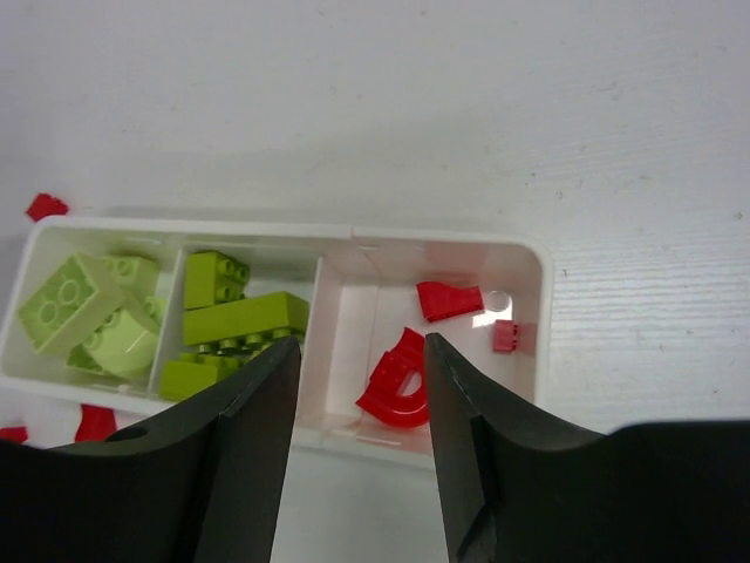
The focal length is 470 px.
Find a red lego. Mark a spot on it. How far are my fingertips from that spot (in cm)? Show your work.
Where the fingertips would meet: at (360, 344), depth ≈ 14.9 cm
Red lego: at (441, 299), depth ≈ 24.3 cm
Forward = object depth − fingertip depth = 24.3 − 14.9 = 9.4 cm
Right of the fingertips ≈ 3.9 cm
Down from the fingertips ≈ -1.1 cm
Straight-line distance = √(forward² + right² + down²) = √(9.4² + 3.9² + (-1.1)²) = 10.2 cm
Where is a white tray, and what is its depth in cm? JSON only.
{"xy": [358, 275], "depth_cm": 26.3}
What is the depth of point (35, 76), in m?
0.39
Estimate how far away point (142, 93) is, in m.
0.36
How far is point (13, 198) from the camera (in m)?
0.37
